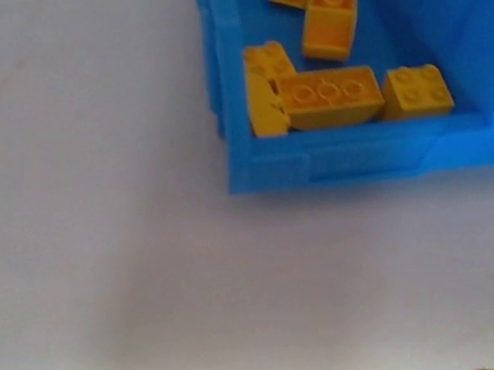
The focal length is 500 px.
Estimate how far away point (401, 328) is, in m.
0.265
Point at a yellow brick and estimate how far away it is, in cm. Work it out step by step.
Location: (418, 93)
Edges: (385, 95), (447, 89)
Size in pixels = √((447 - 385)² + (95 - 89)²) = 62 px
Real size ≈ 3.5 cm
Distance from the camera = focal length × real size / size in pixels = 500 × 3.5 / 62 = 28.2 cm
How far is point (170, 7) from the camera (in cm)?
40.2
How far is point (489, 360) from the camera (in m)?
0.255
